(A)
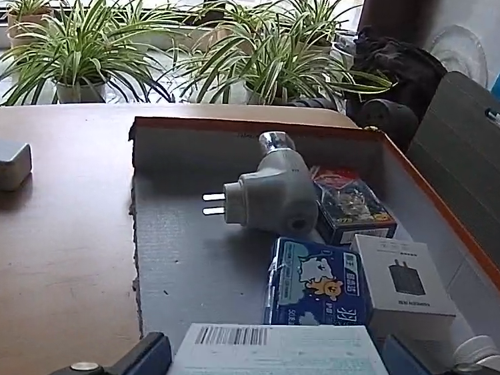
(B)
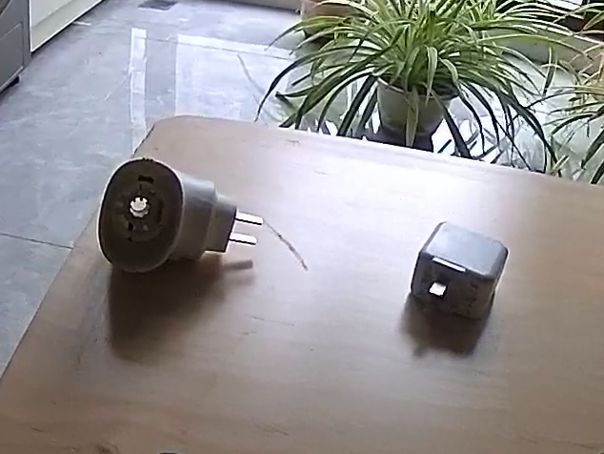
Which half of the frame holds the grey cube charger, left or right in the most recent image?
Right.
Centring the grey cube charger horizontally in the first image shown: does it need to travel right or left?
Right.
